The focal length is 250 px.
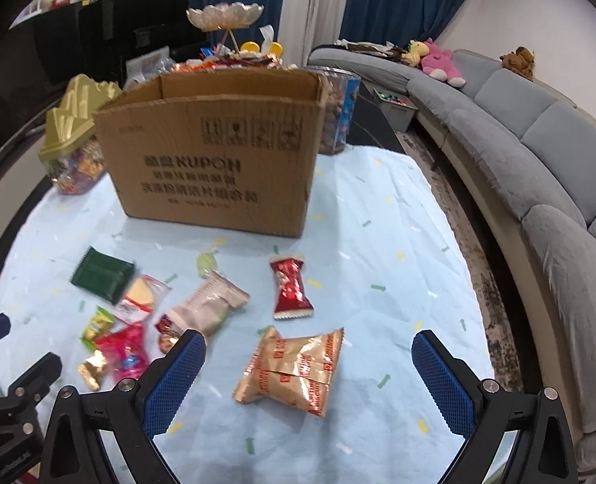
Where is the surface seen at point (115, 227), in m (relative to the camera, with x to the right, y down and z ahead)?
(-0.238, -0.023, 0.267)

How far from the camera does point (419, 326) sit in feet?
0.709

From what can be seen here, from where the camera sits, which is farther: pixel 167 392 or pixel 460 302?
pixel 460 302

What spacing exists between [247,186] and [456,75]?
2.294 m

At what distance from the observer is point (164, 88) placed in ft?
0.900

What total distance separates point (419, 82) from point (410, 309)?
1.757 metres

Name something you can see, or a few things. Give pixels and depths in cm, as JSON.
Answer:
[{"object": "box", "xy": [215, 155], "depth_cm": 20.2}, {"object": "gold packet", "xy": [293, 372], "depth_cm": 14.6}]

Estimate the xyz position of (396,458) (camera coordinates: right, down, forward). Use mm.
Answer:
(78, 173, 134)

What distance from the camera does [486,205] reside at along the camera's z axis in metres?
0.775

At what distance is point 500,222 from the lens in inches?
27.37

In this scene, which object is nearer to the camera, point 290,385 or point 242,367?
point 290,385

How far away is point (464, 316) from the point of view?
22.4cm

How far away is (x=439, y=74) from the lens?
150.4 centimetres

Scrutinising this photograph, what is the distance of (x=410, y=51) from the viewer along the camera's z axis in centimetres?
172.2

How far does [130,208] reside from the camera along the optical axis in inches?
10.33

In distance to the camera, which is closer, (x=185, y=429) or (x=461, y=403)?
(x=461, y=403)

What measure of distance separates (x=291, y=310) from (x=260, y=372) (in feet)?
0.230

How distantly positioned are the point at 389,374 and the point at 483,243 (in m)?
1.036
